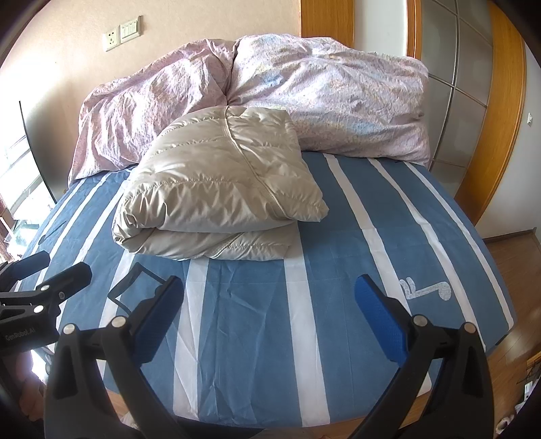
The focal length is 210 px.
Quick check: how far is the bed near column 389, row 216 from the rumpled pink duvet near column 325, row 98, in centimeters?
30.4 cm

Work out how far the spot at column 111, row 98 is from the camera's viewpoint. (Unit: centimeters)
43.4 cm

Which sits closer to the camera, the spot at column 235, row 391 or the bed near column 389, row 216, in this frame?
The spot at column 235, row 391

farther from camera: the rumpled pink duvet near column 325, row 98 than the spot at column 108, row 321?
Yes

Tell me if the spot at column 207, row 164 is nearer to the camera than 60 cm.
Yes

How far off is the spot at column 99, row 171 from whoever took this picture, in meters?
0.479 m

